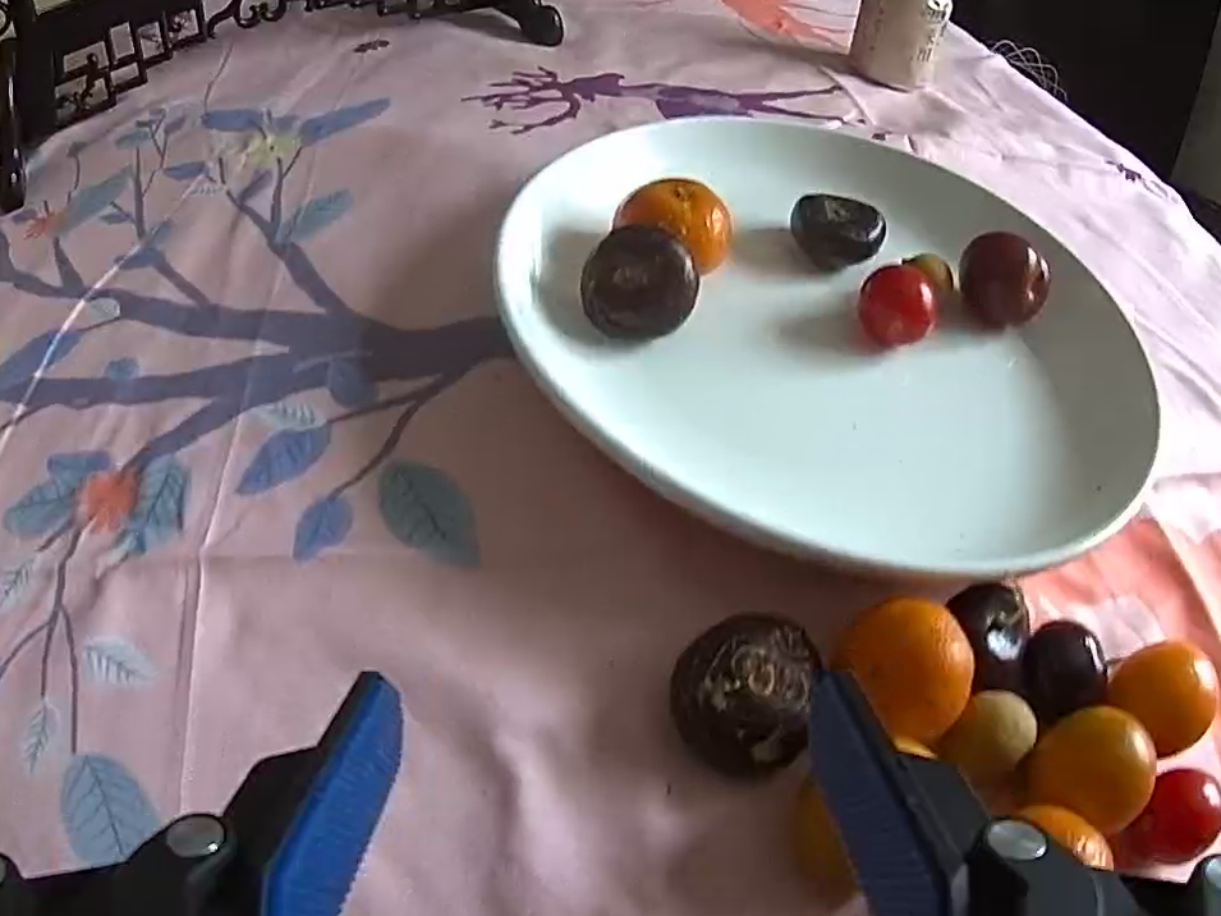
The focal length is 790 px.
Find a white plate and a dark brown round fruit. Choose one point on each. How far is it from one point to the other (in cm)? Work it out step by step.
White plate: at (960, 450), depth ≈ 25.2 cm
Dark brown round fruit: at (740, 694), depth ≈ 17.7 cm
Difference in the image plane ≈ 10.9 cm
Depth difference = 25.2 − 17.7 = 7.5 cm
Distance = √(difference in the image plane² + depth difference²) = √(10.9² + 7.5²) = 13.2 cm
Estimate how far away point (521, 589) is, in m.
0.215
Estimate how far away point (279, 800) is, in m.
0.082
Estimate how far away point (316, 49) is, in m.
0.468
